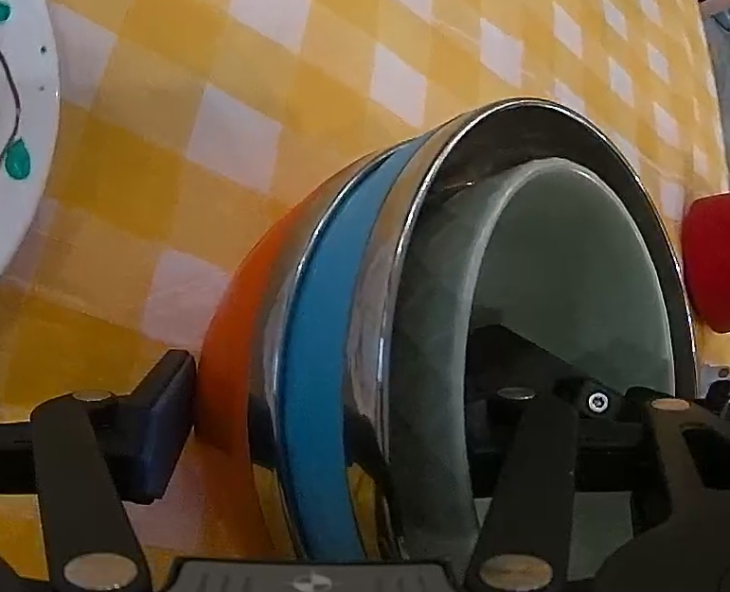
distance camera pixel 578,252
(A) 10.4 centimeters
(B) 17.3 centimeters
B
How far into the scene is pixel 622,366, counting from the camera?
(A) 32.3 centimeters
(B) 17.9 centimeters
B
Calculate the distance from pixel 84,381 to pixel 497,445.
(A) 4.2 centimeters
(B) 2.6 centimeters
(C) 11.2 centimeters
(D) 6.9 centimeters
C
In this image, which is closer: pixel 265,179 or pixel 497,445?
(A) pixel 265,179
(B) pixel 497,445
B
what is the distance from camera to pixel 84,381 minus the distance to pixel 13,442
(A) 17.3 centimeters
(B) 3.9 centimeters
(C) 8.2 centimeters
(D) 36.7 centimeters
C
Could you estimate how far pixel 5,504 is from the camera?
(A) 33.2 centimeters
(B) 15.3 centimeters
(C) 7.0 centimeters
B
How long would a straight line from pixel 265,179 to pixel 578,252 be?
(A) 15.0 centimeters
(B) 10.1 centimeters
B
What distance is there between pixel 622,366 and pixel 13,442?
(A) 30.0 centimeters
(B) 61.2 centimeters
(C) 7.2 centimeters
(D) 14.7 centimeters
D
